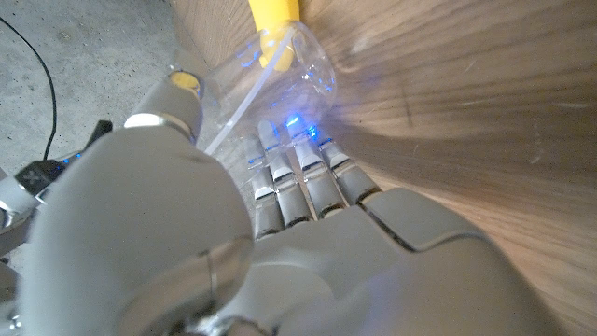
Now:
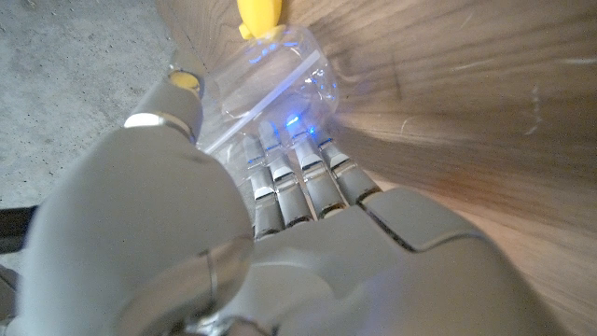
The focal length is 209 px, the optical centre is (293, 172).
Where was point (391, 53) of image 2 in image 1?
[401, 87]
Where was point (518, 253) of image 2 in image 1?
[533, 271]
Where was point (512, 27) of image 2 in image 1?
[510, 74]
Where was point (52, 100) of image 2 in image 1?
[81, 121]
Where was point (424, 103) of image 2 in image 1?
[434, 131]
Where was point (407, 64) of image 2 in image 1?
[416, 97]
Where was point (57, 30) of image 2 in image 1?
[87, 58]
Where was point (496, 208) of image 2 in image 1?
[509, 228]
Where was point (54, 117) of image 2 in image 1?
[82, 137]
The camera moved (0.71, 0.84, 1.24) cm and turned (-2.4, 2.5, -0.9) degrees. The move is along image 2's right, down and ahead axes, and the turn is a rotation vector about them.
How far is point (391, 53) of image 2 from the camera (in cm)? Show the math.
Same point in image 1: (401, 87)
Lens distortion: small, but non-square pixels can throw off triangulation
Depth by eye: about 11.4 cm
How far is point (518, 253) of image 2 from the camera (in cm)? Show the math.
Same point in image 1: (533, 271)
Lens distortion: small, but non-square pixels can throw off triangulation
Depth by eye: about 12.1 cm
